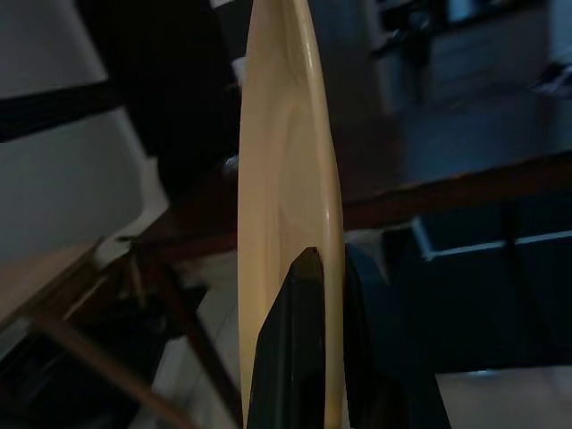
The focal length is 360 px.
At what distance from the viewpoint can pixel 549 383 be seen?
0.879 m

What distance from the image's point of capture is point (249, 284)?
0.208m

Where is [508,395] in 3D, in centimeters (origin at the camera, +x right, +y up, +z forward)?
(53.7, -45.7, 87.6)

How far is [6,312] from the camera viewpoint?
0.653 m

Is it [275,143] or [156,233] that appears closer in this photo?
[275,143]

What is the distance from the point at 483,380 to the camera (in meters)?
0.928

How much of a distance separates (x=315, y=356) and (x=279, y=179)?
12.2 cm

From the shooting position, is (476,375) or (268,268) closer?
(268,268)

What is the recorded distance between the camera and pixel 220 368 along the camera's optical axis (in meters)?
0.962

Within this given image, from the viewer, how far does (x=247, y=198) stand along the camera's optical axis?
0.694 ft

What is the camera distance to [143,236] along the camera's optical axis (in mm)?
838

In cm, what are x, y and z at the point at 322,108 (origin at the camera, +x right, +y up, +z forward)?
(0.7, 2.1, 7.5)

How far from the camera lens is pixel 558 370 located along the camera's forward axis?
899 mm

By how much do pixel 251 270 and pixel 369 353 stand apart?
0.148 m

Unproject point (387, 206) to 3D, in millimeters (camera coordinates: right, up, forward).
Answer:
(173, 2, 625)

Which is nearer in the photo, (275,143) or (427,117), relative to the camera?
(275,143)

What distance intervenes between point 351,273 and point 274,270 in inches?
4.51

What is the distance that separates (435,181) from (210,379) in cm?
74.8

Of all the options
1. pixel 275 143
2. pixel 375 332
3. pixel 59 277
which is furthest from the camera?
pixel 59 277

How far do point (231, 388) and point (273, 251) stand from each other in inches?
37.23

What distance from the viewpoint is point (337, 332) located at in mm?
71

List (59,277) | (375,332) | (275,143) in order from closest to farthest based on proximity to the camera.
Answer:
(375,332) < (275,143) < (59,277)

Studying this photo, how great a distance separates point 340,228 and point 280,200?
0.107 meters
